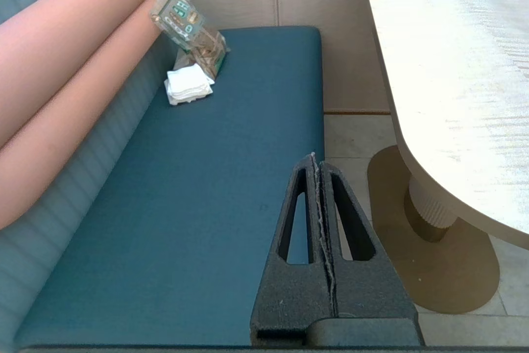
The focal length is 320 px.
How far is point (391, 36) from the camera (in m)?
0.571
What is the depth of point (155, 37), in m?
0.978
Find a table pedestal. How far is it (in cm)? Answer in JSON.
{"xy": [440, 249], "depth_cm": 117.4}
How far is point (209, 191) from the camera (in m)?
0.783
